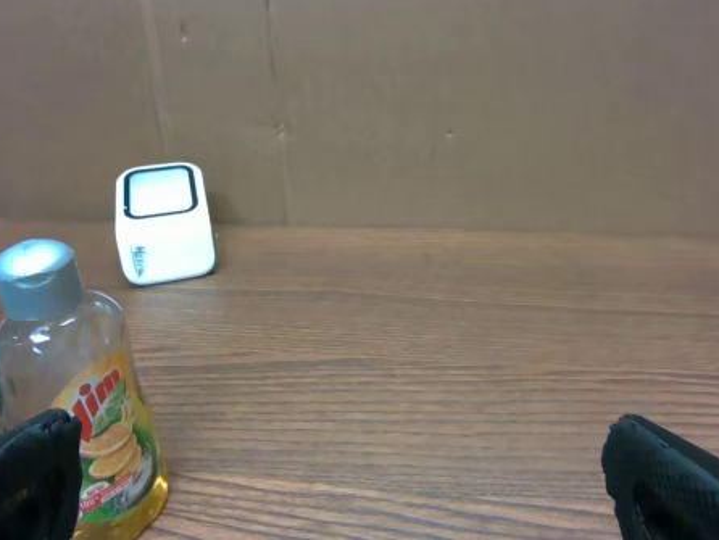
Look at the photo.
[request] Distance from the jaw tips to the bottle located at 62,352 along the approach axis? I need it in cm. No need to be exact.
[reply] 11 centimeters
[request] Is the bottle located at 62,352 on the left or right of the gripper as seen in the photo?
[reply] Left
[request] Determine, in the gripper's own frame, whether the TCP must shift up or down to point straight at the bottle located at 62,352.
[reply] Down
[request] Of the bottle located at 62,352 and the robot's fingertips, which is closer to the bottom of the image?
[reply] The robot's fingertips
